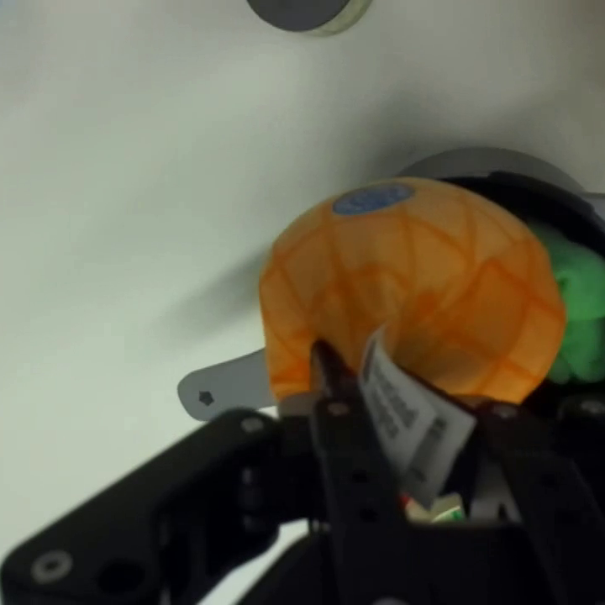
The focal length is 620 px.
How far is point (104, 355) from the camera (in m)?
0.374
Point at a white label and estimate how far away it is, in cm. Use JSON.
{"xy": [423, 425], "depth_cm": 12.2}
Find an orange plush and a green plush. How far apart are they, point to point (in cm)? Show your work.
Orange plush: at (405, 257), depth ≈ 16.0 cm
Green plush: at (599, 295), depth ≈ 20.3 cm
Offset across the image ≈ 7.6 cm
Depth offset = 20.3 − 16.0 = 4.3 cm
Straight-line distance = √(offset across the image² + depth offset²) = √(7.6² + 4.3²) = 8.7 cm
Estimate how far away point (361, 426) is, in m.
0.120
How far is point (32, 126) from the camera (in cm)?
33.1
